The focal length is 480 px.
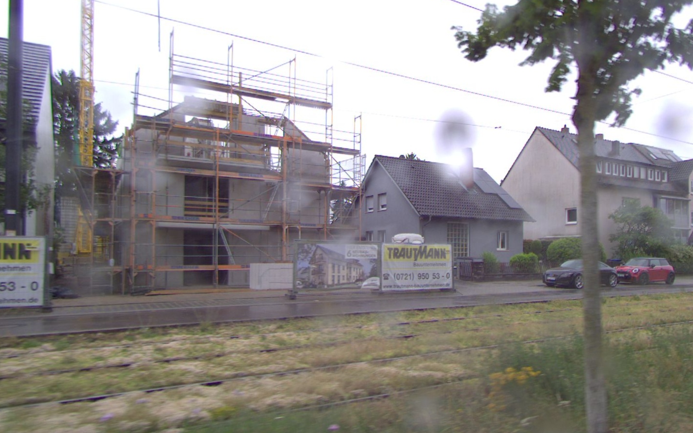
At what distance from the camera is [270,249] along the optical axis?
25.2 m

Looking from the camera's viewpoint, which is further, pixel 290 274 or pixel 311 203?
pixel 311 203

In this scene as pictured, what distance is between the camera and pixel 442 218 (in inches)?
1181

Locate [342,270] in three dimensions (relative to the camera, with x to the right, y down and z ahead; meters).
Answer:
(-0.15, 1.89, 17.39)

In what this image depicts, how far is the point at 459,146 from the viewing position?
3415cm

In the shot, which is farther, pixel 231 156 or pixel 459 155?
pixel 459 155

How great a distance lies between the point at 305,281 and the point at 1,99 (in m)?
12.1

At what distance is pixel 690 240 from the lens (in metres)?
41.0

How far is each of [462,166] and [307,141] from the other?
535 inches

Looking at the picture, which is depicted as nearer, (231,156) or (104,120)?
(231,156)

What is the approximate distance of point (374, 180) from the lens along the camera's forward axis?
112ft

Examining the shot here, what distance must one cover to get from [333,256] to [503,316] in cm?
754

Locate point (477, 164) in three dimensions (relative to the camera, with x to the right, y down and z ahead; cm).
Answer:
(1037, -399, 3754)

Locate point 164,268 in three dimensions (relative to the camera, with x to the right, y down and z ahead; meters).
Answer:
(-8.45, 2.35, 22.66)

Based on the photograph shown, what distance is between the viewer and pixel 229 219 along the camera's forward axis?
860 inches

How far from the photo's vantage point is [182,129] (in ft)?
74.0

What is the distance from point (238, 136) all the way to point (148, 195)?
5431mm

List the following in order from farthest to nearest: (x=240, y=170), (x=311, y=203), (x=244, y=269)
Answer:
(x=311, y=203), (x=244, y=269), (x=240, y=170)

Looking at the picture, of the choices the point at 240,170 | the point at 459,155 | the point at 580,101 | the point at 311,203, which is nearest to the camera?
the point at 580,101

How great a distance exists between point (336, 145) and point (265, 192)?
4529 mm

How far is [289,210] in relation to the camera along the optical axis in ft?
84.7

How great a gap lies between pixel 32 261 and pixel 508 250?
27.7 metres

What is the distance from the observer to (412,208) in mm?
29670
